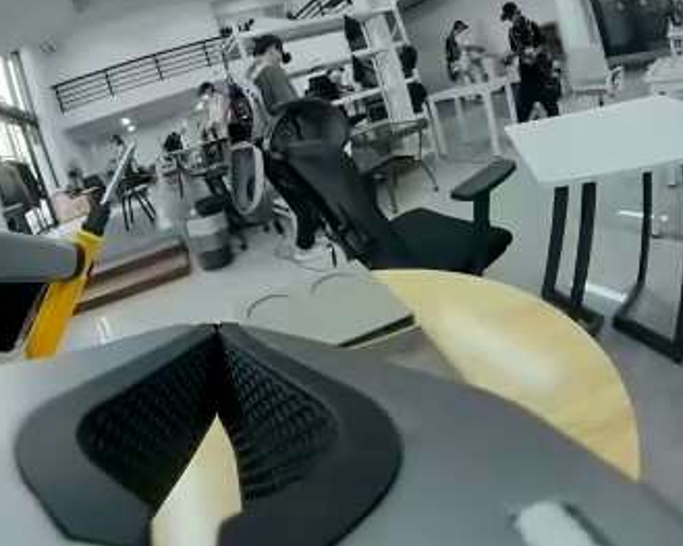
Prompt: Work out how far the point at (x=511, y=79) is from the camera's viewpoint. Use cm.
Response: 309.3

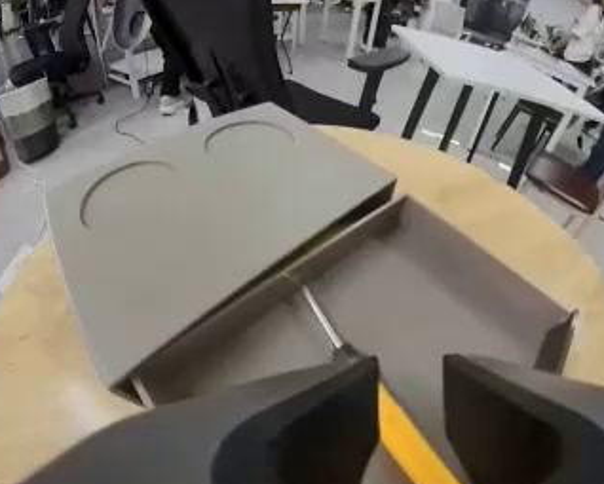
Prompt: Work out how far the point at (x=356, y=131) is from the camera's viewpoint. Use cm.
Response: 37.8

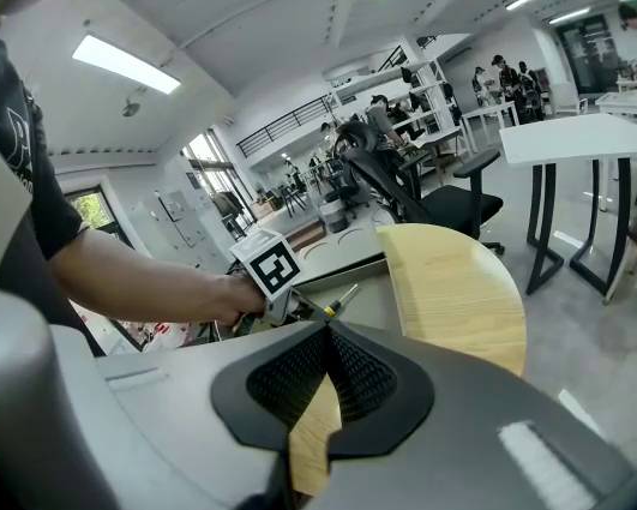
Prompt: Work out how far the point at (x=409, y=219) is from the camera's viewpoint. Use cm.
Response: 79.7

